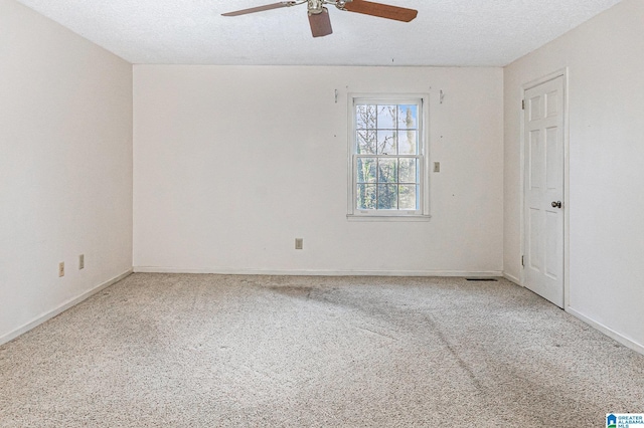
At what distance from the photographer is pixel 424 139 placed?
5.17 meters

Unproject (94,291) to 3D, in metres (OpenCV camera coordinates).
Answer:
(-2.16, 0.74, 4.28)

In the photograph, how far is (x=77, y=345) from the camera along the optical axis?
2971 millimetres

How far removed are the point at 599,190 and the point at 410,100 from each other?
7.88ft

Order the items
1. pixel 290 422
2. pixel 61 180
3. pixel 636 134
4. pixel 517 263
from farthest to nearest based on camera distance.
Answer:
pixel 517 263
pixel 61 180
pixel 636 134
pixel 290 422

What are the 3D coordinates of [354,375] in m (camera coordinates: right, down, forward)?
(0.18, 0.90, 2.53)

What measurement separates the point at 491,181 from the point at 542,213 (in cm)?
98

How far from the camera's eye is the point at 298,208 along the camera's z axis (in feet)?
17.0

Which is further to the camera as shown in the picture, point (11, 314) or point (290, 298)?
point (290, 298)

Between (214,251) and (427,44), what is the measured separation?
316 cm

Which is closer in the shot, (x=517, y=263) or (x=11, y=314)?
(x=11, y=314)

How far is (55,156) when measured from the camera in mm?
3625

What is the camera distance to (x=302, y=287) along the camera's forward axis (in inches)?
182

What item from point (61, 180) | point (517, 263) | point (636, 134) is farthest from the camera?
point (517, 263)

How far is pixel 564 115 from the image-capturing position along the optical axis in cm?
382

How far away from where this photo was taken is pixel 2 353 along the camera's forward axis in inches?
111

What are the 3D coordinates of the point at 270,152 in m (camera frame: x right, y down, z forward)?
(-0.59, -0.71, 5.16)

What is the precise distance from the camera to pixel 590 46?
346cm

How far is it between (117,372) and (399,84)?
13.3 ft

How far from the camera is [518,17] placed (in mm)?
3477

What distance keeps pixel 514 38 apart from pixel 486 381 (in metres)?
3.04

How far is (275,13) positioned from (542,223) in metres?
3.03

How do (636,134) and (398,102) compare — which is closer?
(636,134)
